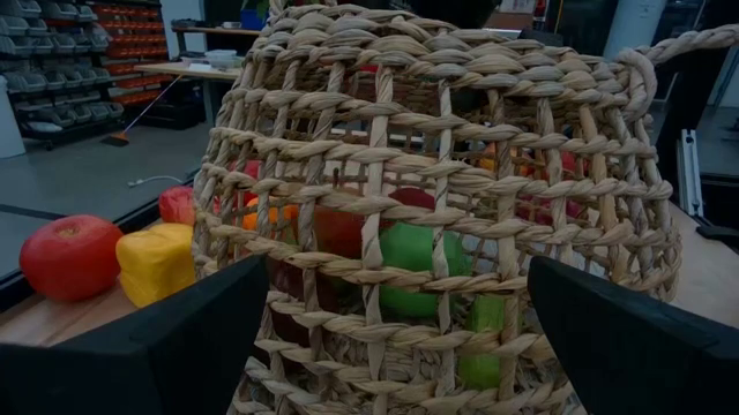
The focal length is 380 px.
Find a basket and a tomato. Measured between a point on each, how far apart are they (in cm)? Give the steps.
Basket: at (522, 111), depth ≈ 13.7 cm
Tomato: at (71, 269), depth ≈ 32.0 cm
Gap across the image ≈ 32.8 cm
Depth gap = 32.0 - 13.7 = 18.3 cm
Total distance = √(gap across the image² + depth gap²) = √(32.8² + 18.3²) = 37.6 cm
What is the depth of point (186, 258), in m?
0.321
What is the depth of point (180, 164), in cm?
319.3
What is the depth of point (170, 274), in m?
0.314
